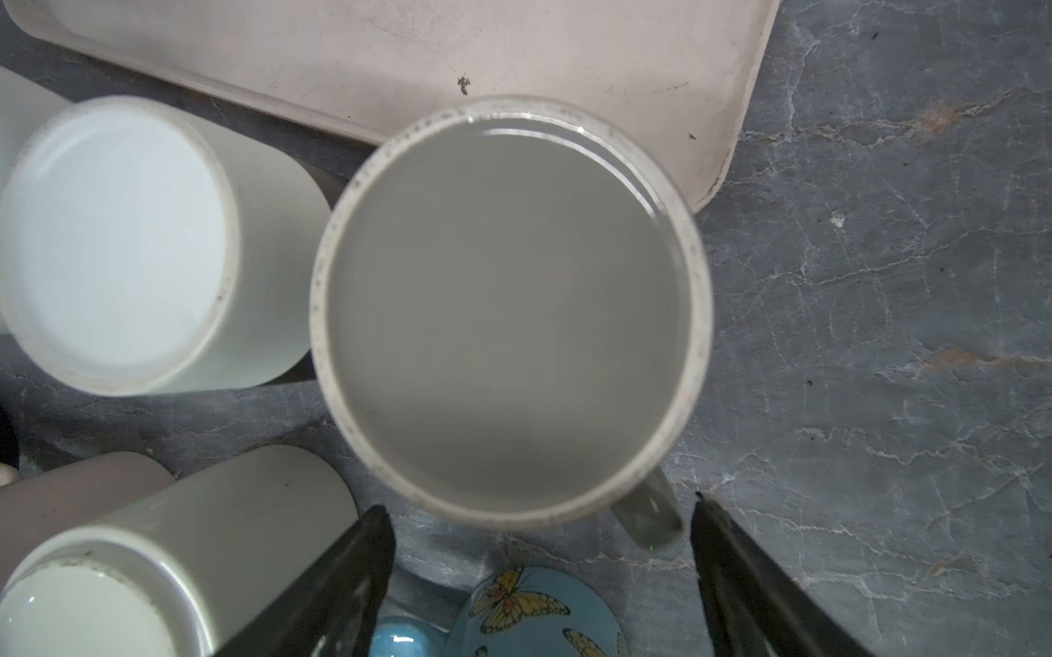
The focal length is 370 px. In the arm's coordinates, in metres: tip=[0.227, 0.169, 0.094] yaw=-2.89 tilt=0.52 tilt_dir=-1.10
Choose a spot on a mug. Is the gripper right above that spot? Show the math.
Mug: at (162, 220)
Where the gripper would land: (558, 434)
Error right in the image: about -0.086 m
Error up in the image: about 0.072 m
Image right, in the arm's axes = (cos(yaw), sin(yaw)) = (cos(-2.89), sin(-2.89)) = (-0.969, -0.249)
Image up, in the arm's axes = (-sin(yaw), cos(yaw)) = (0.249, -0.969)
Move = error right * image right + error up * image up = -0.086 * (-0.969, -0.249) + 0.072 * (0.249, -0.969) = (0.101, -0.048) m
Target = tip + move = (0.227, 0.169) + (0.101, -0.048) = (0.328, 0.121) m
Distance to move = sqrt(0.101^2 + (-0.048)^2) = 0.112 m
Lined up (within 0.02 m)? 0.112 >= 0.02, so no
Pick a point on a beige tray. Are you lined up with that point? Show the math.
Beige tray: at (348, 67)
Where the gripper would land: (558, 434)
Error right in the image: about -0.103 m
Error up in the image: about 0.172 m
Image right, in the arm's axes = (cos(yaw), sin(yaw)) = (cos(-2.89), sin(-2.89)) = (-0.969, -0.249)
Image up, in the arm's axes = (-sin(yaw), cos(yaw)) = (0.249, -0.969)
Move = error right * image right + error up * image up = -0.103 * (-0.969, -0.249) + 0.172 * (0.249, -0.969) = (0.143, -0.141) m
Target = tip + move = (0.227, 0.169) + (0.143, -0.141) = (0.370, 0.028) m
Distance to move = sqrt(0.143^2 + (-0.141)^2) = 0.201 m
Lined up (within 0.02 m)? 0.201 >= 0.02, so no
